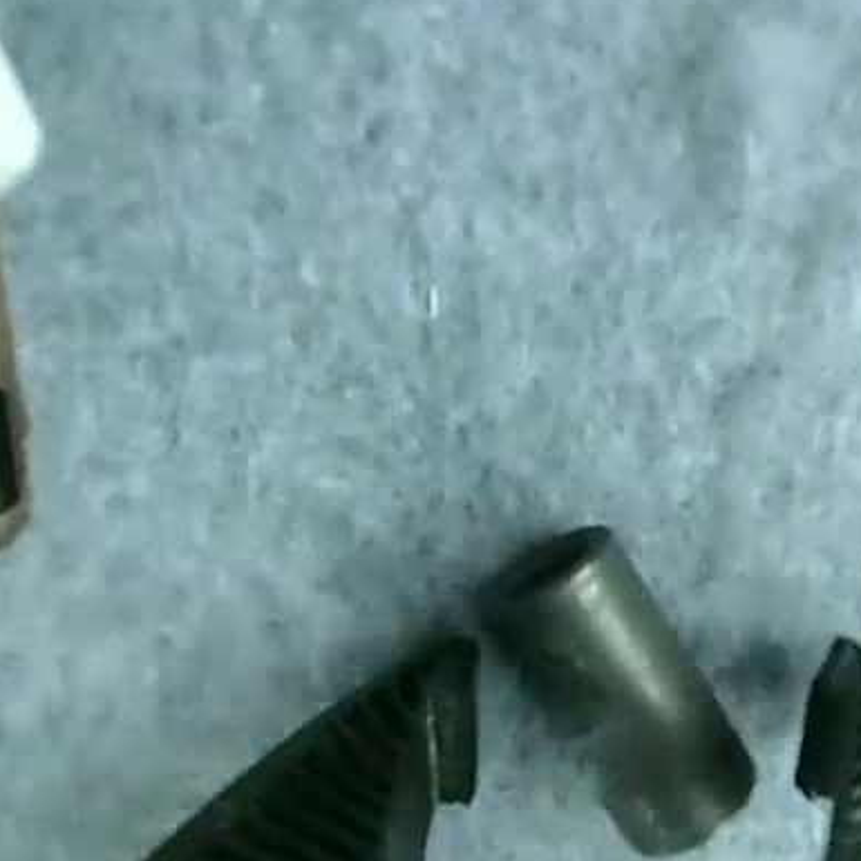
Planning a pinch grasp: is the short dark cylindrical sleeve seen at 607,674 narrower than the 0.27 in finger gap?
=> no
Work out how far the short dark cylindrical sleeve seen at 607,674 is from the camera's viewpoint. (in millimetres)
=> 109
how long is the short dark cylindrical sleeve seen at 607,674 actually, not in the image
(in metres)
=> 0.037
